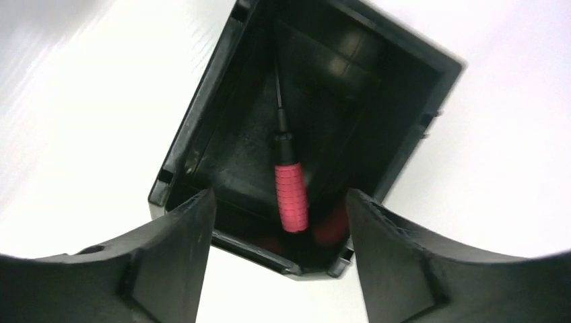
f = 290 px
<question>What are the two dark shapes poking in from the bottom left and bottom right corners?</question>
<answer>They look like the black fingers of the gripper.</answer>
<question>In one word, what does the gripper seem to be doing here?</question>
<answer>Grasping</answer>
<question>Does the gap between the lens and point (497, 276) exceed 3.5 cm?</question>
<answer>yes</answer>
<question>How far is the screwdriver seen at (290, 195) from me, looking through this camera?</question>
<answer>approximately 21.5 cm</answer>
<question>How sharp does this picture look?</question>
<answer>Somewhat soft and blurry</answer>
